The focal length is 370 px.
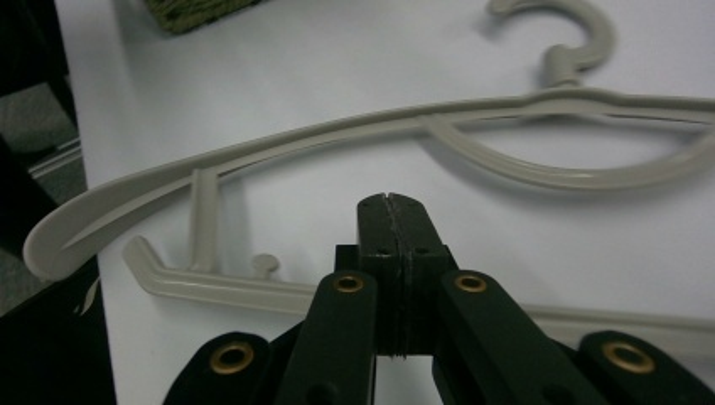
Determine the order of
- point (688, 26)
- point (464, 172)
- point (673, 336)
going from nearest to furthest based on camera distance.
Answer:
point (673, 336) < point (464, 172) < point (688, 26)

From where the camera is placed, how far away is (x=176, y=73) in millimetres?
220

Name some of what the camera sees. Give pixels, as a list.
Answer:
- woven olive-green basket [198,16]

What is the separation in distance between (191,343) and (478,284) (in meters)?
0.107

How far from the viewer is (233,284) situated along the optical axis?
12.2 cm

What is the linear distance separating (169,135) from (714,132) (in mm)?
245

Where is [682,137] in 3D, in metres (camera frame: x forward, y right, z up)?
(0.148, 0.132, 0.026)

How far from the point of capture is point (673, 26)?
184 millimetres

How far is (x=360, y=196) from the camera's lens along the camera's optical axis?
15.7cm

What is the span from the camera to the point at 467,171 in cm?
15.6

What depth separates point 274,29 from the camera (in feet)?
0.753

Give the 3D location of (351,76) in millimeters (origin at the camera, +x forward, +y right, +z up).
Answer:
(198, -3, 68)

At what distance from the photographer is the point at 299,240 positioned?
5.93 inches

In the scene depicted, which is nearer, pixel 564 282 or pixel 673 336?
pixel 673 336

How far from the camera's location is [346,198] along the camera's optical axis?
0.517ft

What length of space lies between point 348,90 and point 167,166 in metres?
0.095

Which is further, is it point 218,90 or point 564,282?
point 218,90

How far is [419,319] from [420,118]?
112mm
